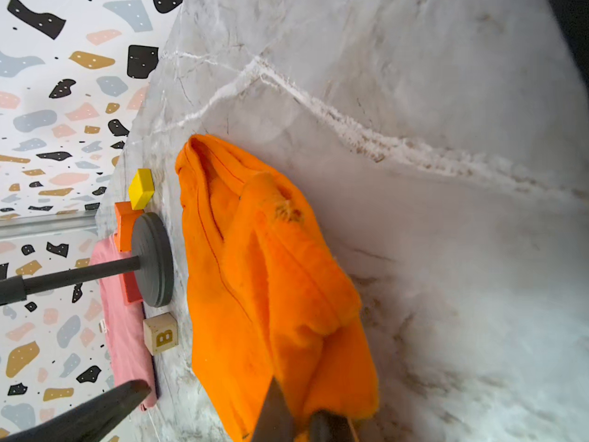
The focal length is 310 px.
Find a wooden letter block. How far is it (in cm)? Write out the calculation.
Location: (160, 333)
Edges: (155, 316), (167, 349)
Apparent size = √((167 - 155)² + (349 - 316)²) = 35 px
Actual size ≈ 3.9 cm
Depth = focal length × actual size / apparent size = 310 × 3.9 / 35 = 34.5 cm
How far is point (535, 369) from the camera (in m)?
0.105
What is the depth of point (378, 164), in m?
0.143
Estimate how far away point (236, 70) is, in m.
0.223
